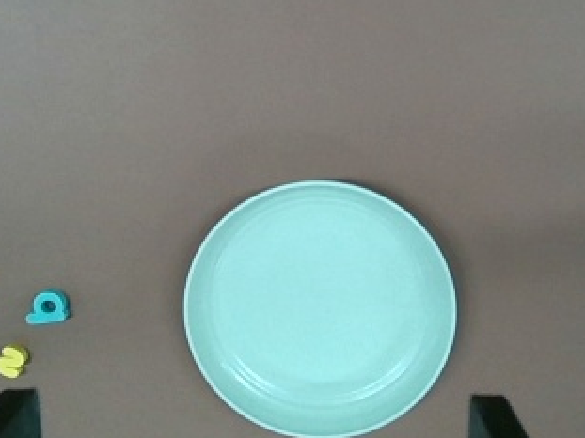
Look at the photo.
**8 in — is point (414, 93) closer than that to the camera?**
no

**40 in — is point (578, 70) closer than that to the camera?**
yes

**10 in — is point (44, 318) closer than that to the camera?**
no

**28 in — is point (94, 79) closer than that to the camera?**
yes

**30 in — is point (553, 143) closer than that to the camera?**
yes

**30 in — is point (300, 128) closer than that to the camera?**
yes

